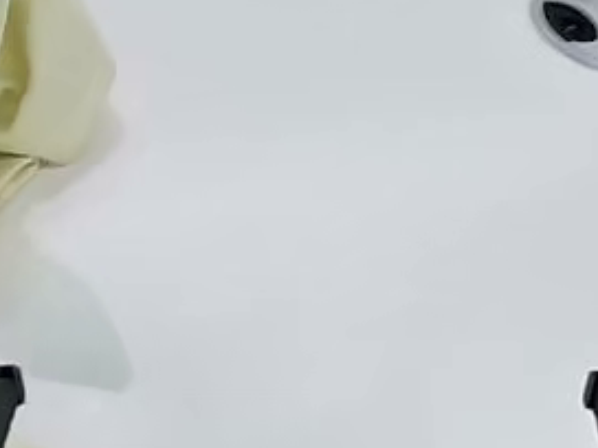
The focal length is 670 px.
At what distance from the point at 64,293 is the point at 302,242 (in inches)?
2.84

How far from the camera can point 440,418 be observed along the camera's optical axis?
180mm

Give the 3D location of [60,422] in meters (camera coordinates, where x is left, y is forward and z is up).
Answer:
(0.059, 0.160, -0.049)

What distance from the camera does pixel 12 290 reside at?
0.181 m

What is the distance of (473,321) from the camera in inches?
8.03

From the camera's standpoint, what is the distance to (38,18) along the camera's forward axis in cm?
19.8

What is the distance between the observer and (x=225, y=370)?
0.586 feet

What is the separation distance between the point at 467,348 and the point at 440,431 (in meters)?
0.030

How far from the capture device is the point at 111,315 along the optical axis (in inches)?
7.17

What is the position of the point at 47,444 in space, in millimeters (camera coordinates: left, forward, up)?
(61, 156, -53)

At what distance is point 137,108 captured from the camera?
0.233 meters

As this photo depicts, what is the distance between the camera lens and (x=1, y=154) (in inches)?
7.96

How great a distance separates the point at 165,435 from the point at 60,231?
70 millimetres

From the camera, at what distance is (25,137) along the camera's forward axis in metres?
0.202

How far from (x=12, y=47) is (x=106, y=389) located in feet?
0.323

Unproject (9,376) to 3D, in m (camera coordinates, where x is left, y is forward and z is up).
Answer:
(0.043, 0.098, -0.023)
